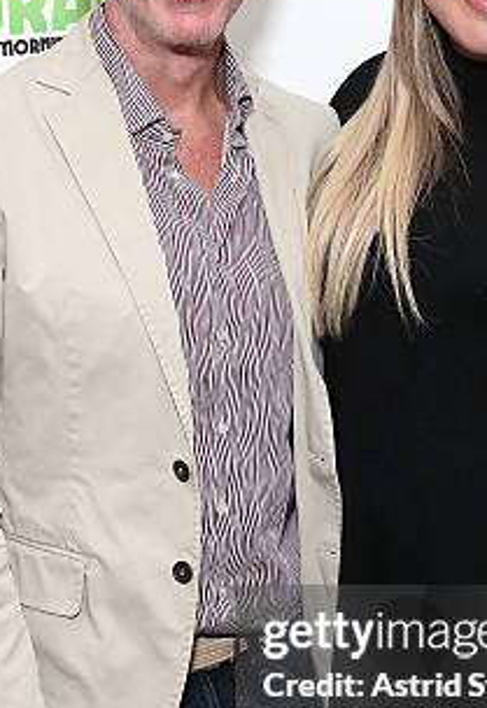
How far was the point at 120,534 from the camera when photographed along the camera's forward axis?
1.61 m

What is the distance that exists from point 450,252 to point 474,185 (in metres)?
0.07

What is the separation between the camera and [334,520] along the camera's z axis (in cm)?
173

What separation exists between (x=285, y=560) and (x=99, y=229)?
379 millimetres

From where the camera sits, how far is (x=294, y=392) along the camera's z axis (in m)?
1.69

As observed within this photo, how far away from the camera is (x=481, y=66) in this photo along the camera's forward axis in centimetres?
168

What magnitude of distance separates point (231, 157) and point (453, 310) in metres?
0.29

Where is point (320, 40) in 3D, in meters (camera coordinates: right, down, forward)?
(0.10, -0.40, 2.20)

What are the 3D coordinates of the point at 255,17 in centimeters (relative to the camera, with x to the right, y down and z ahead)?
(2, -43, 220)

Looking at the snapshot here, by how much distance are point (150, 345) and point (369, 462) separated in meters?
0.25

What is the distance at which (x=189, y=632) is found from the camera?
5.31ft

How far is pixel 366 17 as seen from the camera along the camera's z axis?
2184 millimetres

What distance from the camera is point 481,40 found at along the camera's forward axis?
5.33ft

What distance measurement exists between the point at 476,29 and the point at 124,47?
0.35m

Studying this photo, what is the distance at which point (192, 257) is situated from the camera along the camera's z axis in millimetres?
1651

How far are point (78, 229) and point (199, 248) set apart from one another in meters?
0.13

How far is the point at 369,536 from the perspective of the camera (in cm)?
168

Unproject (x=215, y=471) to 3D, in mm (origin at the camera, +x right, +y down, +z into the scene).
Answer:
(-27, 113, 1651)
